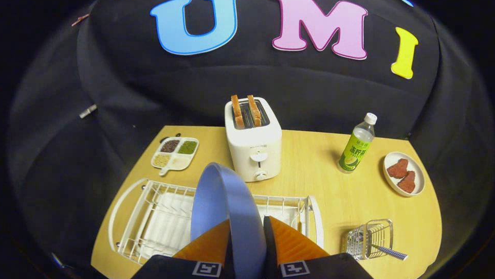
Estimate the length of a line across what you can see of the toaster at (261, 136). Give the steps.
Physical size ≈ 11.6 cm
Edge pixels: (227, 140), (282, 134)
Size in pixels = √((282 - 227)² + (140 - 134)²) = 55 px
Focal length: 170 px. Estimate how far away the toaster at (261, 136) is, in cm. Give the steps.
Depth = focal length · physical size / size in pixels = 170 · 11.6 / 55 = 35.9 cm
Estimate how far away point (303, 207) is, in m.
0.349
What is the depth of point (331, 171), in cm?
45.5
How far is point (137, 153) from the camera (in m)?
0.804
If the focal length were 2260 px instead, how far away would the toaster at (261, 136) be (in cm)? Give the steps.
Depth = focal length · physical size / size in pixels = 2260 · 11.6 / 55 = 476.7 cm
